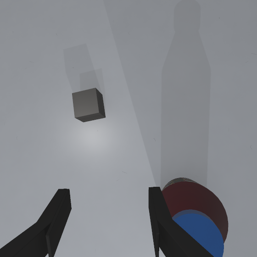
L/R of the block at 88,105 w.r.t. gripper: Left
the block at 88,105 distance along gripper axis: 199 mm
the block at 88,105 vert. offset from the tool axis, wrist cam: 13 mm up
